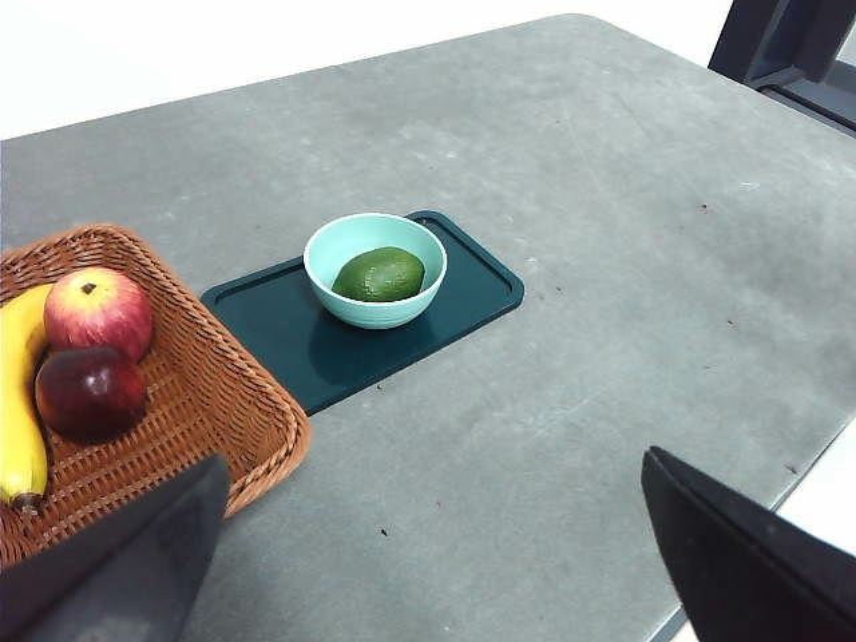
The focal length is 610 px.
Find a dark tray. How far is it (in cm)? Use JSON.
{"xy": [323, 357], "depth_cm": 49.9}
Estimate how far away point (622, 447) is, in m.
0.471
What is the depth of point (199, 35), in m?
0.732
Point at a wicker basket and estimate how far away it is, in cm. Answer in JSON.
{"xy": [216, 401], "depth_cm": 43.4}
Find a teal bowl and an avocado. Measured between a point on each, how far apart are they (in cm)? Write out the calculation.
Teal bowl: at (345, 237), depth ≈ 54.3 cm
Avocado: at (384, 273), depth ≈ 50.7 cm
Difference across the image ≈ 5.2 cm
Depth difference = 54.3 − 50.7 = 3.6 cm
Total distance = √(difference across the image² + depth difference²) = √(5.2² + 3.6²) = 6.3 cm
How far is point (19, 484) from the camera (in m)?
0.359
